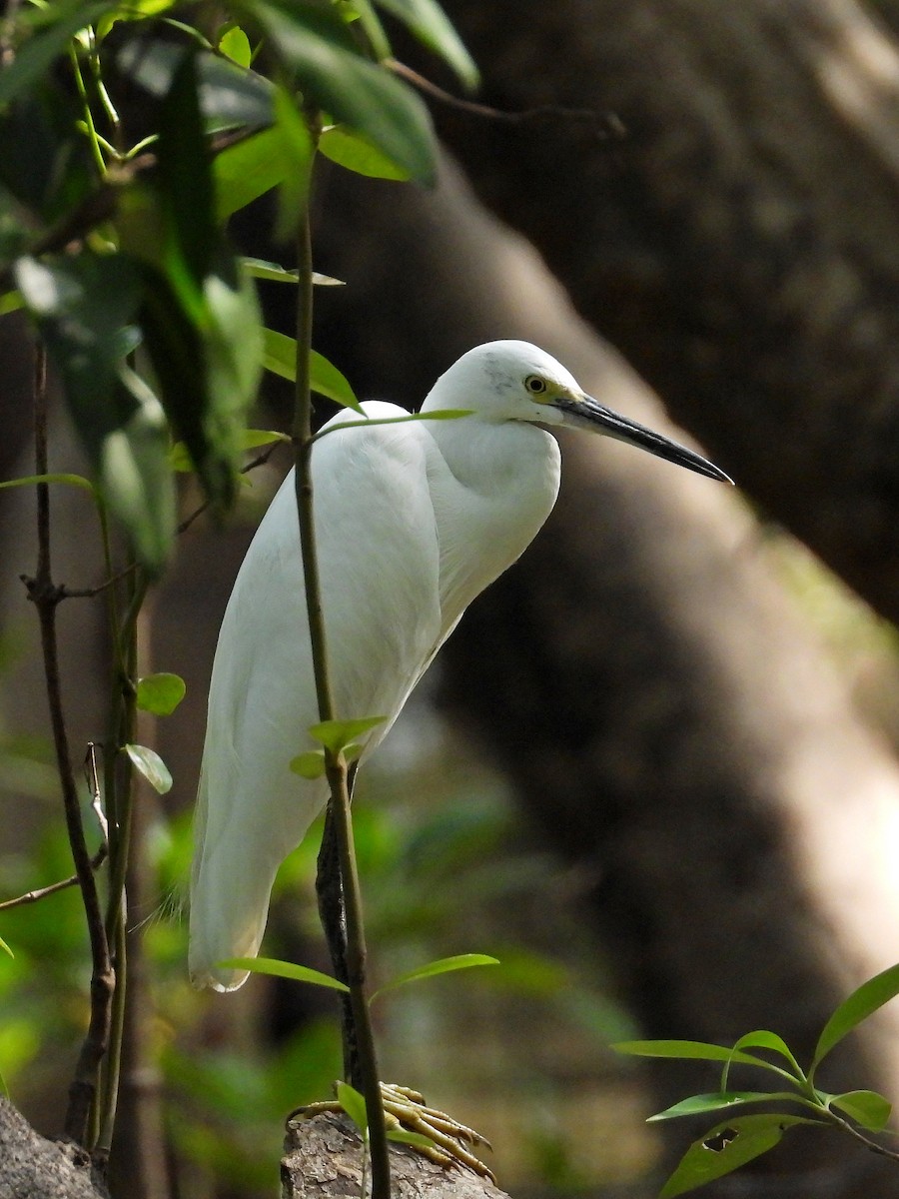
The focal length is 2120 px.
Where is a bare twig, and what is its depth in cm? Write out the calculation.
Pixel: (68, 786)
Opposite edges: (38, 343), (86, 1140)
Size in pixels = √((86 − 38)² + (1140 − 343)²) = 798 px
Actual size ≈ 31.2 cm
Distance = focal length × actual size ÷ size in pixels = 2120 × 31.2 ÷ 798 = 82.9 cm
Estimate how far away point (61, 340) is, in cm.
59.6
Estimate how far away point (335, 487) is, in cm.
118.2
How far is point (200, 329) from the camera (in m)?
0.601
